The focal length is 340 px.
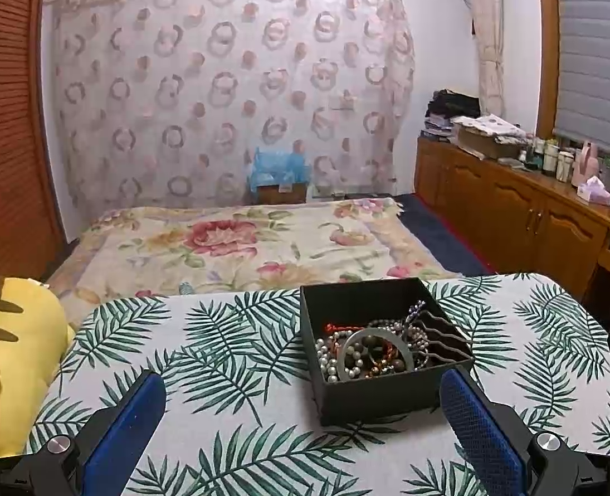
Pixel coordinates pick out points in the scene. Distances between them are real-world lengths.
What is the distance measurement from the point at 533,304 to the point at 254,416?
393 millimetres

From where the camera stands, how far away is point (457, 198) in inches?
75.15

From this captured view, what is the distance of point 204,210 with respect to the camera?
1438mm

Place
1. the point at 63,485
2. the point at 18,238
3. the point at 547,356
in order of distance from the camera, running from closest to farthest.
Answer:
the point at 63,485
the point at 547,356
the point at 18,238

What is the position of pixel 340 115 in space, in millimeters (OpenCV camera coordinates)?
(224, -856, 2083)

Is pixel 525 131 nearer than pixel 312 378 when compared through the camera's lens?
No

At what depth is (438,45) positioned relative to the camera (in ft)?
6.436

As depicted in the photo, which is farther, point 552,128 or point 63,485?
point 552,128

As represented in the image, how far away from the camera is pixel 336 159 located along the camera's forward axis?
7.205 ft

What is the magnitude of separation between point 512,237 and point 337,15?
164.7cm

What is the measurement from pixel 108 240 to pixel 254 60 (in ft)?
4.555

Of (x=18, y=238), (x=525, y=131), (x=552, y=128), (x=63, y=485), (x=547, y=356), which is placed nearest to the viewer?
(x=63, y=485)

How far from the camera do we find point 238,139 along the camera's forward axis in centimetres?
203.7

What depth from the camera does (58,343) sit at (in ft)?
1.737

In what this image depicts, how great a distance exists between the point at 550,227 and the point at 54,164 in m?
2.747

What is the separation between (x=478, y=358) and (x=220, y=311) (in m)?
0.293

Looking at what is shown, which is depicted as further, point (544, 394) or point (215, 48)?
point (215, 48)

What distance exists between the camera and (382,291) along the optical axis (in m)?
0.348

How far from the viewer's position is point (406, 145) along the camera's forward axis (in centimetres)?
226.4

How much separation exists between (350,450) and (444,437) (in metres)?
0.080

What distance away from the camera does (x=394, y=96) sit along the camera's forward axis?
6.784 feet

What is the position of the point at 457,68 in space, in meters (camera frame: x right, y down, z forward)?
(1.082, -1.302, 2.041)

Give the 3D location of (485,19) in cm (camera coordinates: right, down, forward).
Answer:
(115.8, -151.0, 163.2)
